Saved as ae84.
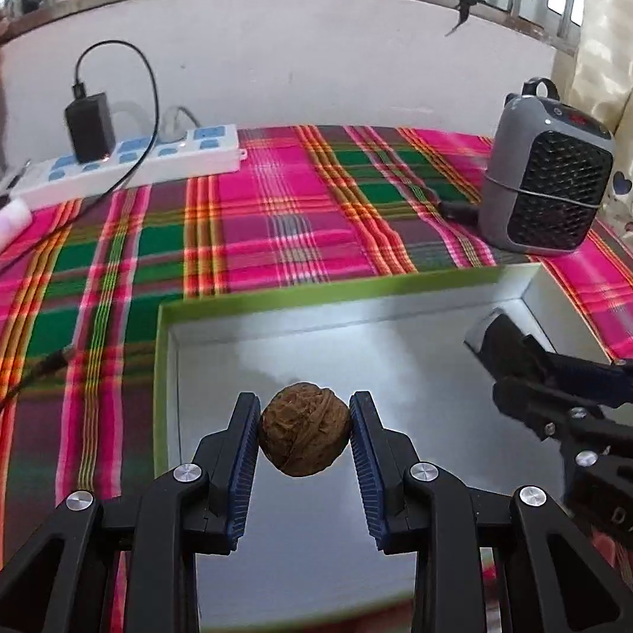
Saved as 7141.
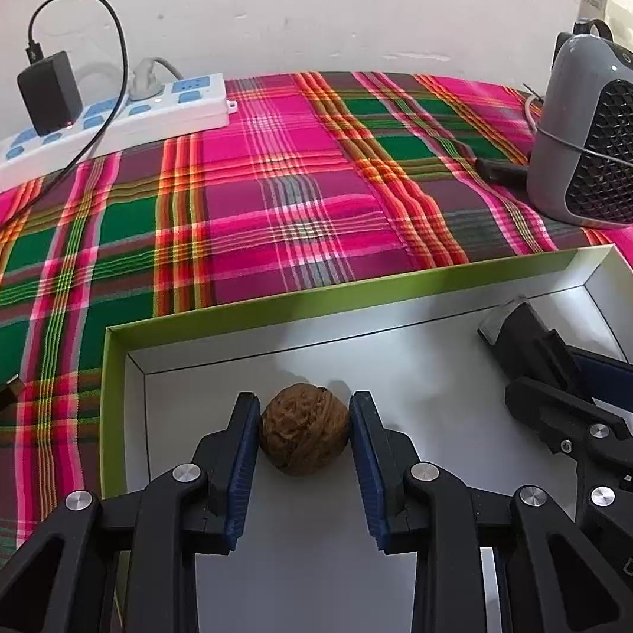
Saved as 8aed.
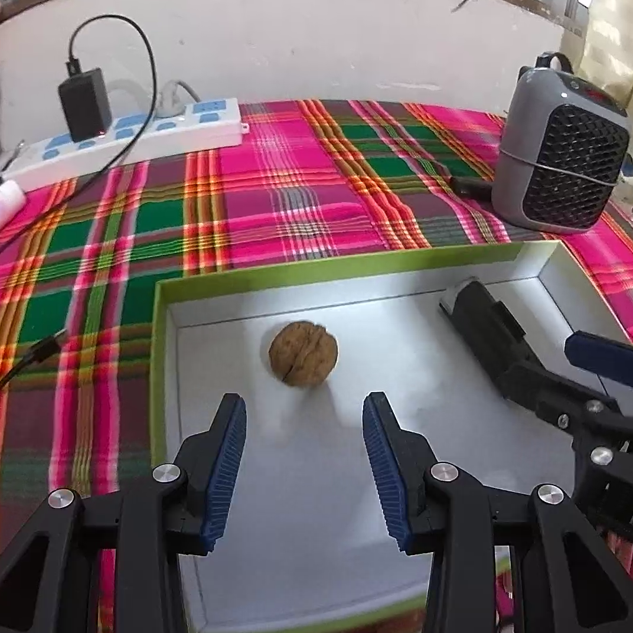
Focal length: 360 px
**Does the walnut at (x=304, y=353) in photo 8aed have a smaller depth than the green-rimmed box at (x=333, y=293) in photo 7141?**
no

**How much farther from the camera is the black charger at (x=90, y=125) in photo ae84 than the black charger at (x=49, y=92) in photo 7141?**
74 millimeters

